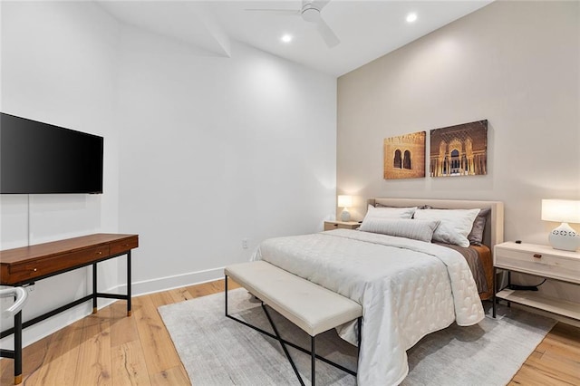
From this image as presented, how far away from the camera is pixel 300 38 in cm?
368

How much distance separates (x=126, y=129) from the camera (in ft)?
9.71

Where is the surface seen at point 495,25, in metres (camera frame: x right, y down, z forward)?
(2.22, -1.81, 2.97)

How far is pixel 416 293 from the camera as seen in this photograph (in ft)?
6.01

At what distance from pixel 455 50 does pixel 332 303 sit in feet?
11.1

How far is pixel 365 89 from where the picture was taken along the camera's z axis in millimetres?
4410

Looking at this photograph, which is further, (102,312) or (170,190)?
(170,190)

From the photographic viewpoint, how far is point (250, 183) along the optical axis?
3.89 metres

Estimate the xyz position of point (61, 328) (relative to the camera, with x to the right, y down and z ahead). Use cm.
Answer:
(-193, 114, 231)

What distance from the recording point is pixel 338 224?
14.0ft

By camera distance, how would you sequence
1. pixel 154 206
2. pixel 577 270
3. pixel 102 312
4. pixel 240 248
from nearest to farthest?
1. pixel 577 270
2. pixel 102 312
3. pixel 154 206
4. pixel 240 248

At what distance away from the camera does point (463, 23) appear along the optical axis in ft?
10.6

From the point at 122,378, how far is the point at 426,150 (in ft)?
12.6

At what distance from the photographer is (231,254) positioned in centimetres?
373

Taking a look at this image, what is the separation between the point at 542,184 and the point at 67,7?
15.1 feet

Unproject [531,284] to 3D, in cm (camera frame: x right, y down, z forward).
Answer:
(238, 91, 271)

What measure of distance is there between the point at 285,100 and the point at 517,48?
2797 millimetres

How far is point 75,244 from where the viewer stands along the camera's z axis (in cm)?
216

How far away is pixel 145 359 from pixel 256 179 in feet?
8.20

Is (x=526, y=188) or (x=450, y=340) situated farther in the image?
(x=526, y=188)

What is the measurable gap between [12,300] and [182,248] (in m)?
1.54

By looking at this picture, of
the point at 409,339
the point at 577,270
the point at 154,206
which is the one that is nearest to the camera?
the point at 409,339

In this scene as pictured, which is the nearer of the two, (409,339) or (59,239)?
(409,339)
